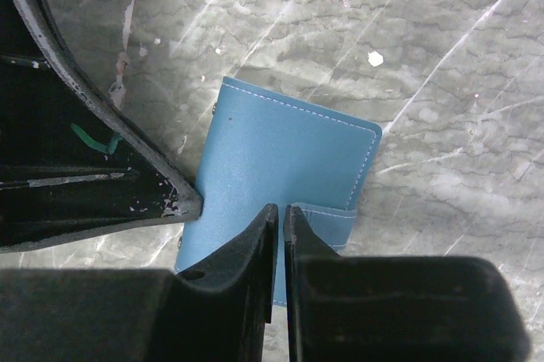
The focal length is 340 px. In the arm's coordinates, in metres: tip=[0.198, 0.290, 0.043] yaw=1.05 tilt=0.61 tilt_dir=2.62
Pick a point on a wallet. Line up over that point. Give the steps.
Wallet: pixel (290, 150)
Where the gripper would land: (283, 201)
Offset right in the picture: about 0.003 m
Offset up in the picture: about 0.025 m
Picture right, in the arm's axes = (cos(yaw), sin(yaw)) = (cos(1.05), sin(1.05)) = (0.498, 0.867)
Picture up, in the arm's axes = (-sin(yaw), cos(yaw)) = (-0.867, 0.498)
Move = offset right * picture right + offset up * picture up = 0.003 * (0.498, 0.867) + 0.025 * (-0.867, 0.498) = (-0.020, 0.015) m
Target = tip + move = (0.198, 0.290) + (-0.020, 0.015) = (0.178, 0.305) m
Distance to move = sqrt((-0.020)^2 + 0.015^2) = 0.025 m
Lined up before the move (within 0.02 m)? 0.025 >= 0.02, so no
